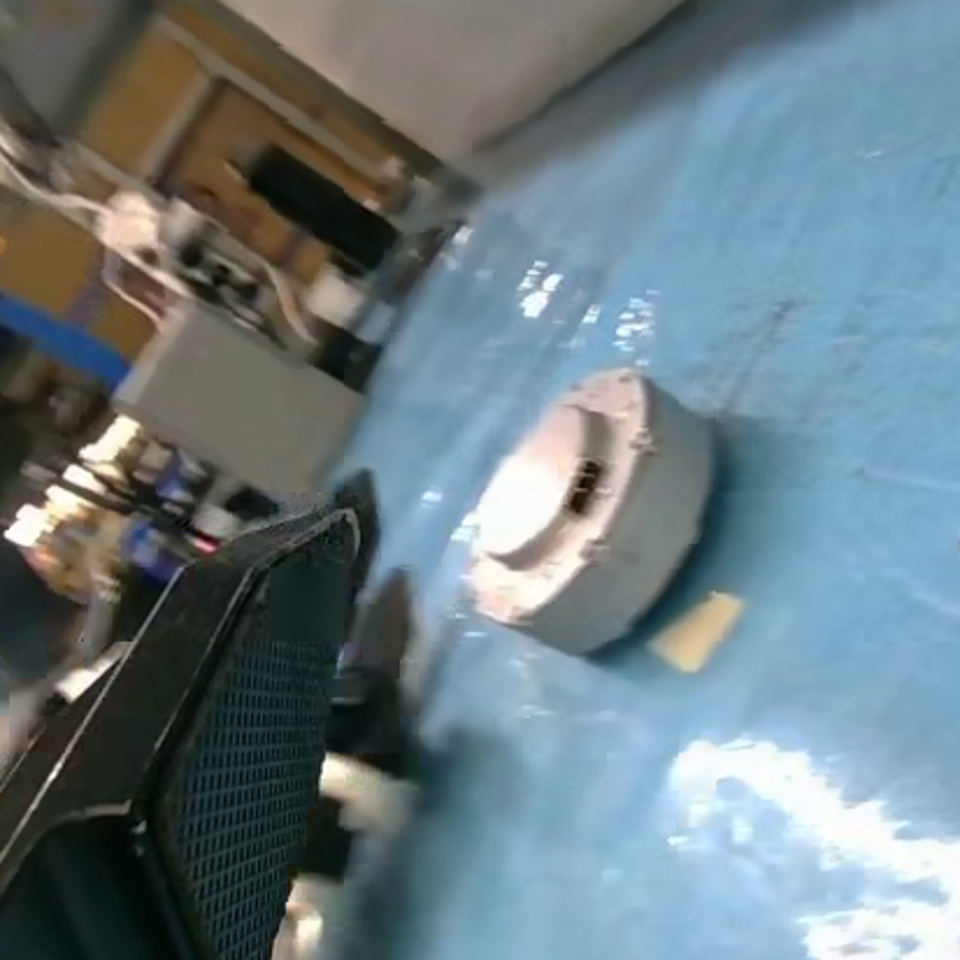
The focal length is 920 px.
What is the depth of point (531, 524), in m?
0.28
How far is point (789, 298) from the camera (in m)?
0.31
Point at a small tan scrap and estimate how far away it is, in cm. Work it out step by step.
Pixel: (698, 633)
Edges: (668, 662), (734, 596)
Size in pixels = √((734 - 668)² + (662 - 596)²) = 93 px
Physical size ≈ 2.8 cm
Depth = focal length · physical size / size in pixels = 920 · 2.8 / 93 = 27.7 cm
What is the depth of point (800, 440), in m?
0.27
